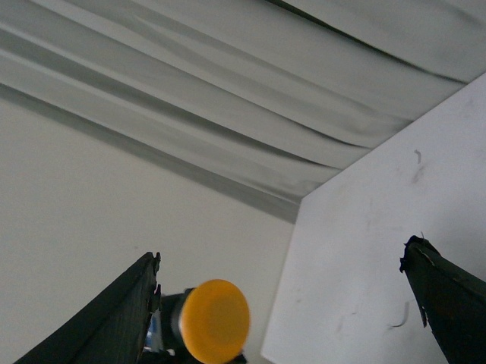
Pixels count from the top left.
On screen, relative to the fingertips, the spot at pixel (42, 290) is lower.
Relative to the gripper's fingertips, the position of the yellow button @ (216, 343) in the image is lower.
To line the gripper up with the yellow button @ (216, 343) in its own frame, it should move 0.022 metres left and 0.079 metres down.
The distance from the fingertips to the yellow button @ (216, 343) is 0.084 metres.
